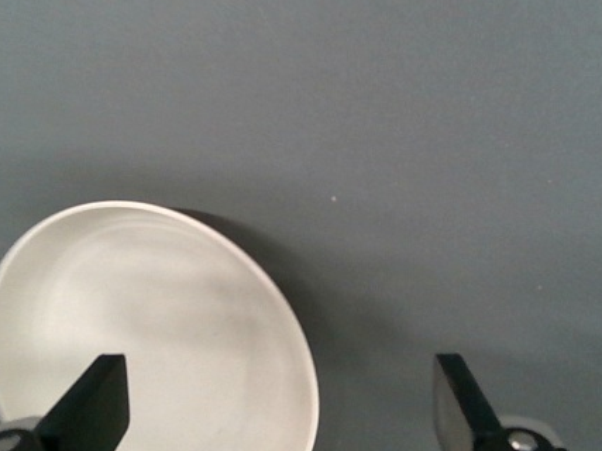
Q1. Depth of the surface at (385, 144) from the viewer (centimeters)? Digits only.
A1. 26.3

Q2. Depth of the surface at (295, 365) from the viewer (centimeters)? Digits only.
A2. 29.3

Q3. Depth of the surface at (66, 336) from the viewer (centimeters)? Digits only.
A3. 32.8

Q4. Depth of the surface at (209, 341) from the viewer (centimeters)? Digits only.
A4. 31.0

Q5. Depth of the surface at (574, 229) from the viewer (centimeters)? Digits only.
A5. 25.3

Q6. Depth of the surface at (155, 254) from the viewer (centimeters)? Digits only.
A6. 30.1

